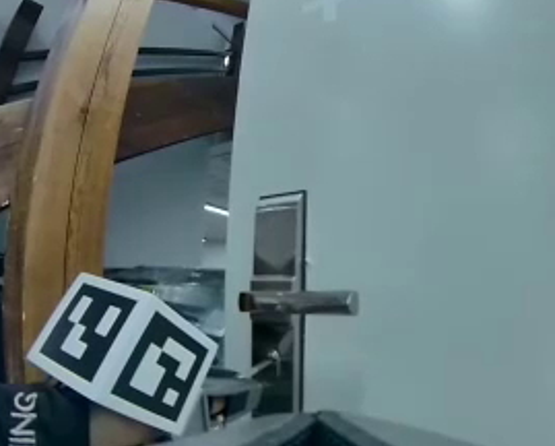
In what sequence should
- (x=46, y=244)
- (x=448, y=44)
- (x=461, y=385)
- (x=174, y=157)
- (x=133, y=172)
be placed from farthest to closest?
(x=174, y=157), (x=133, y=172), (x=46, y=244), (x=448, y=44), (x=461, y=385)

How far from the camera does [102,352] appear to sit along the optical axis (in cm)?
15.2

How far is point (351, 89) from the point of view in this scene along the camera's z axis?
13.38 inches

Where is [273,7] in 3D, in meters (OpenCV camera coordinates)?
(-0.014, -0.342, 0.451)

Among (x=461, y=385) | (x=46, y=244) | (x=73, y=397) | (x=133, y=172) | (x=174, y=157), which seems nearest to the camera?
(x=73, y=397)

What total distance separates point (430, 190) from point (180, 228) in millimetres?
2747

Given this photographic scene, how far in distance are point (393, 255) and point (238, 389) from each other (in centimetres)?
19.3

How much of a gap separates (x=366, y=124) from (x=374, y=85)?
4.8 cm

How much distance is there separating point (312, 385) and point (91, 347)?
0.233m

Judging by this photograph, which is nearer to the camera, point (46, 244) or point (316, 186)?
point (316, 186)

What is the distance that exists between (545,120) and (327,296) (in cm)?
25.2

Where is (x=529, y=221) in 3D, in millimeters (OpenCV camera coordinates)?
(209, -5, 212)

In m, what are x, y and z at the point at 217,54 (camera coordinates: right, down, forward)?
(-0.616, -1.670, 2.957)

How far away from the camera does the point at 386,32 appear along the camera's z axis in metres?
0.325

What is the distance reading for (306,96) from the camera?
0.377 meters

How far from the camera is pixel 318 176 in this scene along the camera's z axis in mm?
345

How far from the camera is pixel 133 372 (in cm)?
15.2

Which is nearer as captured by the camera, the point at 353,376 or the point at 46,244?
the point at 353,376

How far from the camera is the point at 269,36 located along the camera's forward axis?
441mm

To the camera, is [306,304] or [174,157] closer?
[306,304]

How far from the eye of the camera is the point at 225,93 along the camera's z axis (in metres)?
1.130

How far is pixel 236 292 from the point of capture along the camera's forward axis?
388 mm

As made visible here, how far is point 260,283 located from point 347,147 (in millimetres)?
181
